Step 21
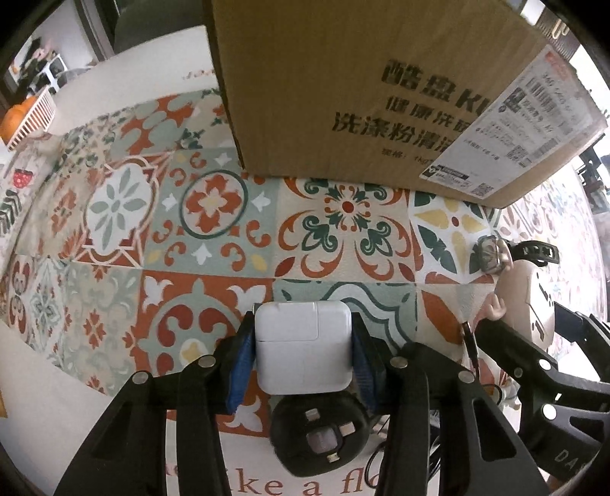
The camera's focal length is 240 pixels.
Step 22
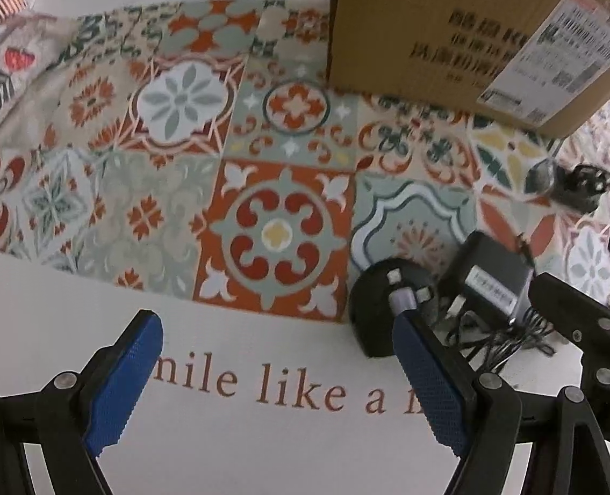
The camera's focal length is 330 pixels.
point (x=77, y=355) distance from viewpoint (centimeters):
19
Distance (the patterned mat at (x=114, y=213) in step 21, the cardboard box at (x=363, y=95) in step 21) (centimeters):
19
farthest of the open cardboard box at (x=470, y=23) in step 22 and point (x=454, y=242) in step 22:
point (x=454, y=242) in step 22
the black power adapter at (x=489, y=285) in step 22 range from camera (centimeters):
18
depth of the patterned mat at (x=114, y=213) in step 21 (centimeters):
14
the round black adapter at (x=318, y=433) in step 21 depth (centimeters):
9
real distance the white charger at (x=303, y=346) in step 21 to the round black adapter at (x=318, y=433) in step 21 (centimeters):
5
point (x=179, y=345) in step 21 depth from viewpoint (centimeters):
12
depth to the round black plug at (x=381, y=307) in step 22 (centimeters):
18
